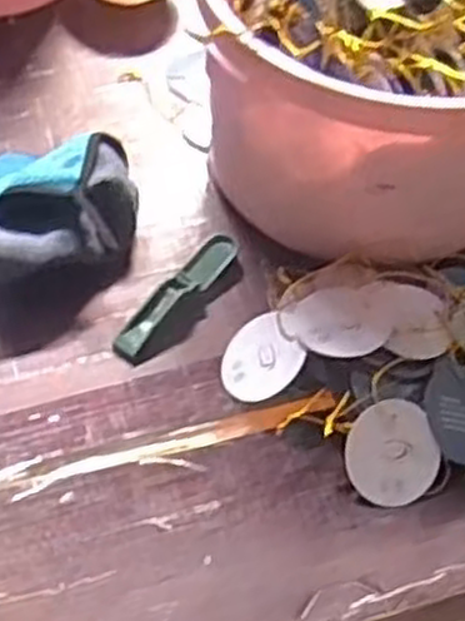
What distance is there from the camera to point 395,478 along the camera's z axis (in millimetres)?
474

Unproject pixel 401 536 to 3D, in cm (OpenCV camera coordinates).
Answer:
(8.7, 11.6, 46.7)

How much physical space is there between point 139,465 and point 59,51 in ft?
1.13

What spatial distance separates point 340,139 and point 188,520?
8.17 inches

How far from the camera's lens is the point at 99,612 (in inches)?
16.62

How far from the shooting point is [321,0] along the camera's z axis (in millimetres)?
529

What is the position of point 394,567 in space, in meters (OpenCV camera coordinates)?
(0.082, 0.130, 0.457)

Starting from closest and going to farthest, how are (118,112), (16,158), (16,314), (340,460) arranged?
(340,460), (16,314), (16,158), (118,112)

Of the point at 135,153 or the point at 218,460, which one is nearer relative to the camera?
the point at 218,460

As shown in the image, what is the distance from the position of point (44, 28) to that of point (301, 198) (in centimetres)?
29.1

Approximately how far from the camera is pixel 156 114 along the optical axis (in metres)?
0.65

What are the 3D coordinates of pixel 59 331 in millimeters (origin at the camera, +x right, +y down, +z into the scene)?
(-100, 12, 527)

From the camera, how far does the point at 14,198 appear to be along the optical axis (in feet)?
1.73

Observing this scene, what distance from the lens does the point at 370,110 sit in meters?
0.47

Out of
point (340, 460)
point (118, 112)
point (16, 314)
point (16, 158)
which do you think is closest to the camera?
point (340, 460)

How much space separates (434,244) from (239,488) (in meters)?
0.19

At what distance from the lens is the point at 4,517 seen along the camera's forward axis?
0.45 m

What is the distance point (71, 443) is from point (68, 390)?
3.5 cm

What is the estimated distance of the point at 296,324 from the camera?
49.8 centimetres

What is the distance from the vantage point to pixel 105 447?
0.48 metres

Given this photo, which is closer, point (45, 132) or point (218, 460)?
point (218, 460)

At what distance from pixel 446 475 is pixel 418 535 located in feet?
0.12
